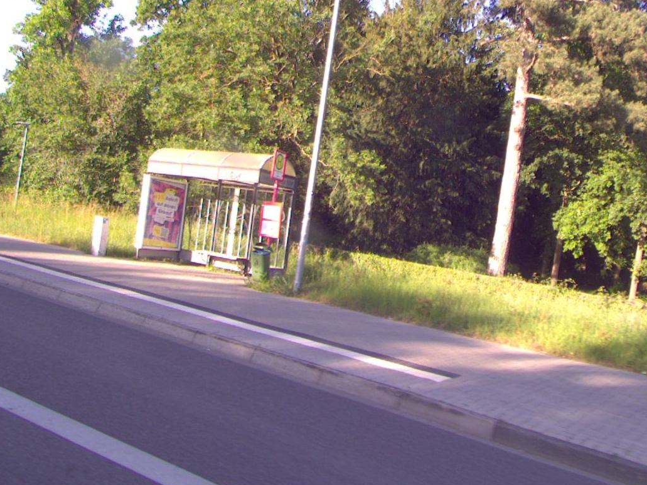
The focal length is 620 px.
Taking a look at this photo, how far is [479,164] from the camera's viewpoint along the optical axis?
133 feet

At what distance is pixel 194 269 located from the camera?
17.4 metres

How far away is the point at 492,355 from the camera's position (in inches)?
352

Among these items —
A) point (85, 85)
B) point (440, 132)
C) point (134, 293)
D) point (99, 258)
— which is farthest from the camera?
point (440, 132)

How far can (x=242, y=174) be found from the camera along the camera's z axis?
14576 mm

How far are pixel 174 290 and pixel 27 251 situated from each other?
5916 mm

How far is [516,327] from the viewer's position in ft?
34.6

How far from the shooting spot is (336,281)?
13.7 m

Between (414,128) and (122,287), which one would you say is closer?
(122,287)

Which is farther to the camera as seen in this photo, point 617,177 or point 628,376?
point 617,177

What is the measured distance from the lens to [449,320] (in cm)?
1099

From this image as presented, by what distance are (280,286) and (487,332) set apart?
4946 millimetres

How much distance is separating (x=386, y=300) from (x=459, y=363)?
4.25 metres

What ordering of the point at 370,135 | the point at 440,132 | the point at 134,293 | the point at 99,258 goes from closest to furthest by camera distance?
the point at 134,293 < the point at 99,258 < the point at 370,135 < the point at 440,132

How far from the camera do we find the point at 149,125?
33.4 meters

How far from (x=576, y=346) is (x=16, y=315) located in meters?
8.11

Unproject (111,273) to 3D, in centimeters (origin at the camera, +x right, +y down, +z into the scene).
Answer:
(-433, 61, 1324)

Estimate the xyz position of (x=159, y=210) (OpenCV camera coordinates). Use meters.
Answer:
(-4.32, -0.83, 17.00)

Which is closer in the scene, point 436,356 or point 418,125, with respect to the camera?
point 436,356

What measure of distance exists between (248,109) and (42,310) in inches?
846

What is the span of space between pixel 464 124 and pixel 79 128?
2356 centimetres

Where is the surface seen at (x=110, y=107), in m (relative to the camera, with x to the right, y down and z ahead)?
(-9.85, -6.07, 29.96)

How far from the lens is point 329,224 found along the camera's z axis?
47723 millimetres
